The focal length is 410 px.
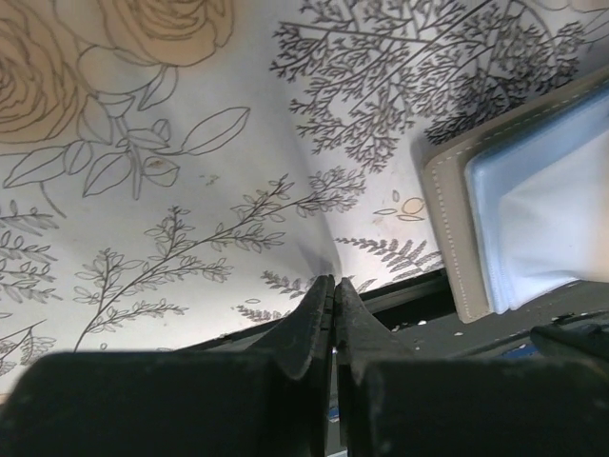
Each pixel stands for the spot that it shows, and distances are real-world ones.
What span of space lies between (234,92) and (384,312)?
0.378 feet

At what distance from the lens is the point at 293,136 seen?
0.112m

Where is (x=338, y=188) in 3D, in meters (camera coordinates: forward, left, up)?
(0.126, -0.011, 0.012)

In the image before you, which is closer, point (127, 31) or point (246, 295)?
point (127, 31)

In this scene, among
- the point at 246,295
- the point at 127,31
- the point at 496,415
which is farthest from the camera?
the point at 246,295

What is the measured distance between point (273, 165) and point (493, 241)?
7.9cm

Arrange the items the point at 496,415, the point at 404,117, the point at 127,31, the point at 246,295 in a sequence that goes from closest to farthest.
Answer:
the point at 496,415
the point at 127,31
the point at 404,117
the point at 246,295

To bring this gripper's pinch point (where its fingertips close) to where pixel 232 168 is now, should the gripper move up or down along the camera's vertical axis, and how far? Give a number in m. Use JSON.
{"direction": "up", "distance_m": 0.037}

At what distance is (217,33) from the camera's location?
0.302 feet

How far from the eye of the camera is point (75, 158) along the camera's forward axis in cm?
10.7

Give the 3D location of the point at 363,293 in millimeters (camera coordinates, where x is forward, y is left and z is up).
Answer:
(163, -24, -26)

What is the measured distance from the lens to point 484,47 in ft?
0.337

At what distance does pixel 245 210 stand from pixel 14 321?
3.41 inches

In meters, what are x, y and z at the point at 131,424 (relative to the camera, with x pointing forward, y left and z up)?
(0.032, 0.013, -0.015)

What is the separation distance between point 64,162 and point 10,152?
1.1 centimetres

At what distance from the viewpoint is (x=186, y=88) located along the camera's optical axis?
99 mm

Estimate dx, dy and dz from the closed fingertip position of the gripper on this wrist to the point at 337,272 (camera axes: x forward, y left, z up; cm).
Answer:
(0.3, -0.2, 0.4)

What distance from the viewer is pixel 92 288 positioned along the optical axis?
137mm

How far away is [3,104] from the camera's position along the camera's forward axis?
96mm

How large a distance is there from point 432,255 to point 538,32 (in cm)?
8.2

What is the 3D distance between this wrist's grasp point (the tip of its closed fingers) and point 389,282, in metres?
0.027

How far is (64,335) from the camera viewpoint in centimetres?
15.0

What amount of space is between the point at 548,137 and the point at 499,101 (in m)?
0.018

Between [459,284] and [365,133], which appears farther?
[459,284]

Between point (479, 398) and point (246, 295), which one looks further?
point (246, 295)

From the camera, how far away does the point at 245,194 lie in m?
0.122

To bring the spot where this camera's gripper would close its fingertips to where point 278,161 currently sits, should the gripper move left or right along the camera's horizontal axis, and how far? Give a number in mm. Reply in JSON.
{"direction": "left", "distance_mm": 18}
